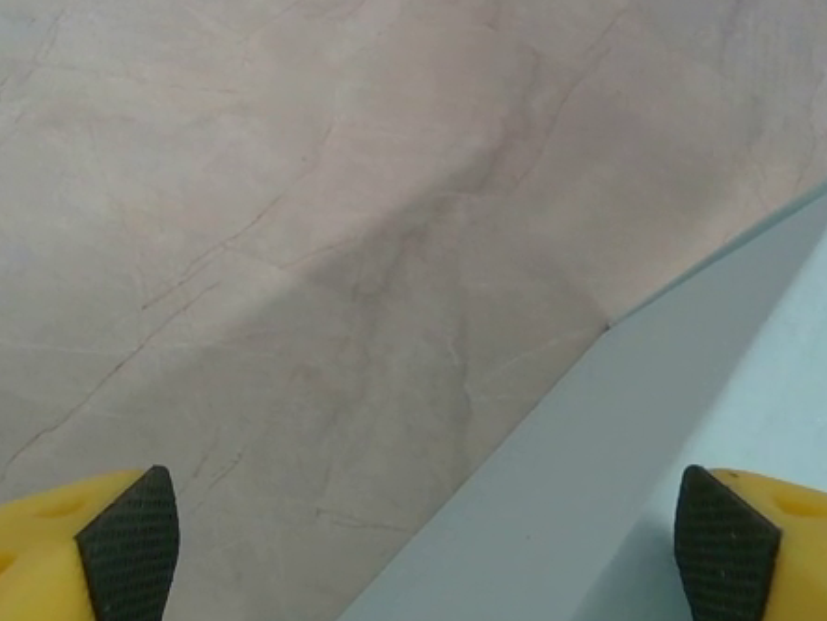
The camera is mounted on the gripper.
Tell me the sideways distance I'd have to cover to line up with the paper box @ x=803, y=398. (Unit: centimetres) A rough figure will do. 6 centimetres to the right
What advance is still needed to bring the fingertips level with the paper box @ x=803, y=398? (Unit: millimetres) 26 millimetres
